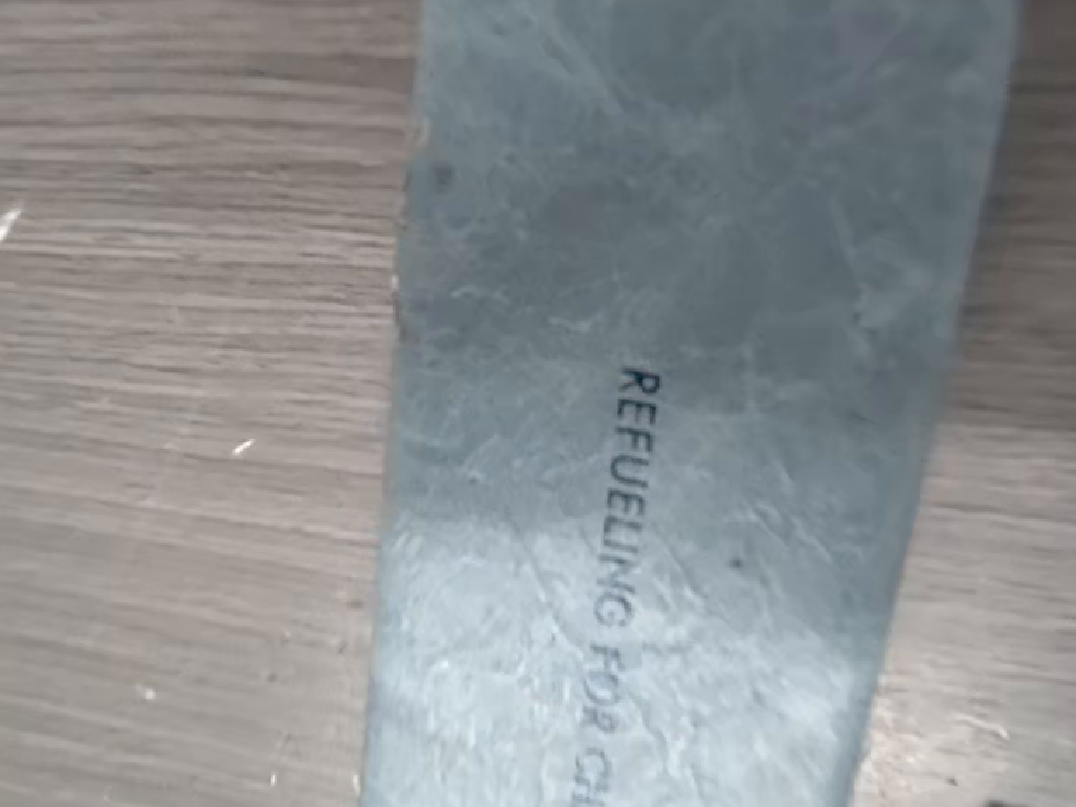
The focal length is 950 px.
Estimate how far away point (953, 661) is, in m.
0.14
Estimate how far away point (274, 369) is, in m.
0.17
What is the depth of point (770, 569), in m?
0.10
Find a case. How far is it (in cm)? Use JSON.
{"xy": [658, 493], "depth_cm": 10.1}
